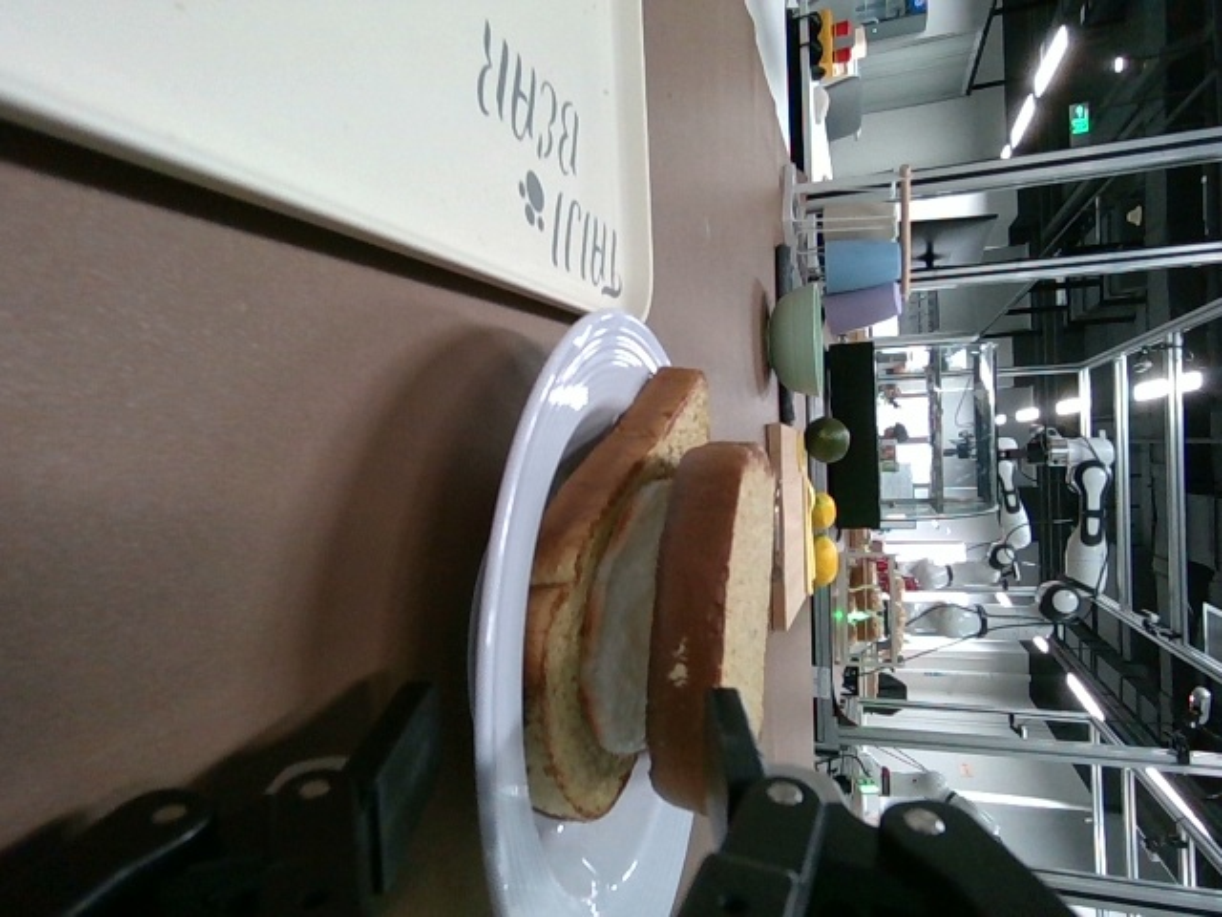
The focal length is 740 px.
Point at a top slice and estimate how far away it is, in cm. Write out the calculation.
Location: (718, 595)
Edges: (693, 809), (728, 442)
Apparent size = sqrt((728 - 693)^2 + (809 - 442)^2) = 369 px
True size: about 9.8 cm
Distance from the camera = focal length * true size / apparent size = 740 * 9.8 / 369 = 19.7 cm
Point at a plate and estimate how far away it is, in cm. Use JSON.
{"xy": [510, 572], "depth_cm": 16.4}
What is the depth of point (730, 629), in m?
0.19
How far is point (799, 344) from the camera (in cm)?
81.8
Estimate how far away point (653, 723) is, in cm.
18.7
